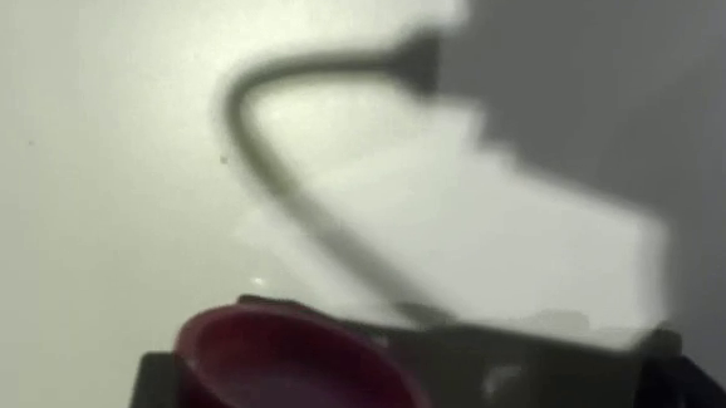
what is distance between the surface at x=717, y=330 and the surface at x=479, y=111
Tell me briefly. Roughly 6.4 centimeters.
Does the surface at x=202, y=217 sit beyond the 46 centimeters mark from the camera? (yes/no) no
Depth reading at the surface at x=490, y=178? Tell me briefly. Close to 18.9 centimeters.
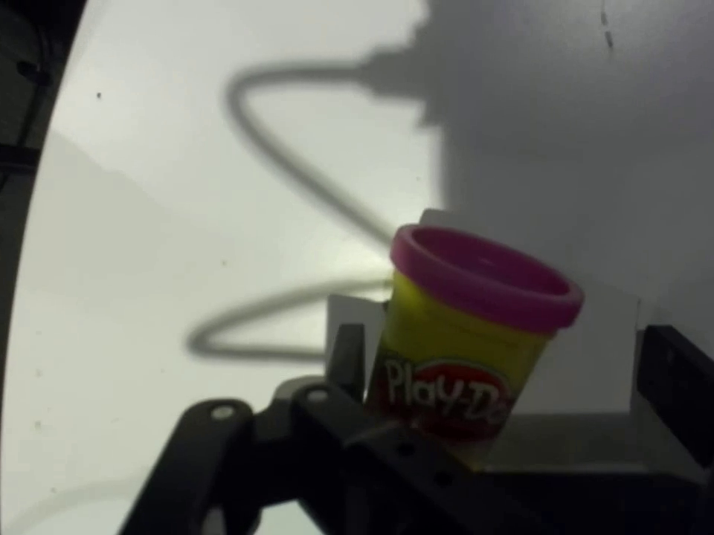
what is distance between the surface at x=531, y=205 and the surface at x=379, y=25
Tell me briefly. Roughly 7.0 centimeters.
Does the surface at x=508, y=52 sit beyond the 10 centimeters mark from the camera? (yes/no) yes
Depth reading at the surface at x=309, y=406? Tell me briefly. Close to 11.4 centimeters.
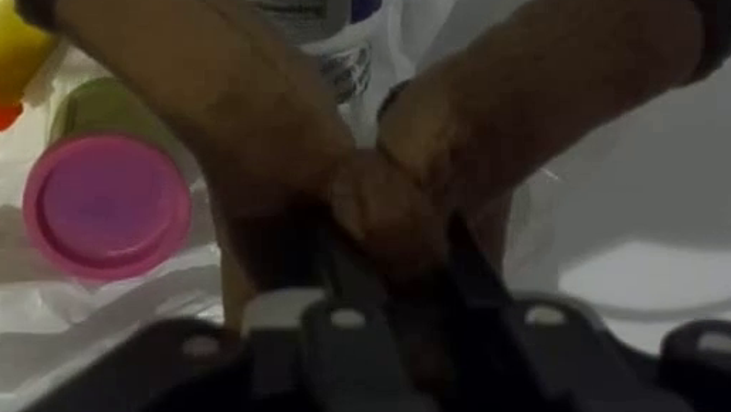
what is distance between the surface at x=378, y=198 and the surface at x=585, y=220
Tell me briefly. Roughly 28.0 centimeters.
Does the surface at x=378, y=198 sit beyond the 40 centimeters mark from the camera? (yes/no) no
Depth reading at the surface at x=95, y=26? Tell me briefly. Close to 15.9 centimeters.
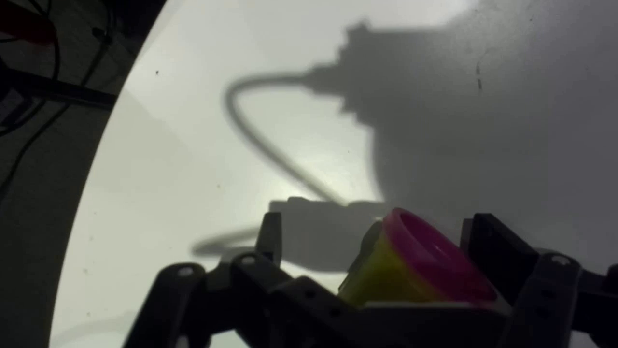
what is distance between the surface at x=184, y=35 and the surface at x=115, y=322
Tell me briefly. Roughly 16.2 centimeters.
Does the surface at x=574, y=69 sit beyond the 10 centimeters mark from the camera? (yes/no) yes
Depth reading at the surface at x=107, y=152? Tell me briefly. Close to 19.2 centimeters.
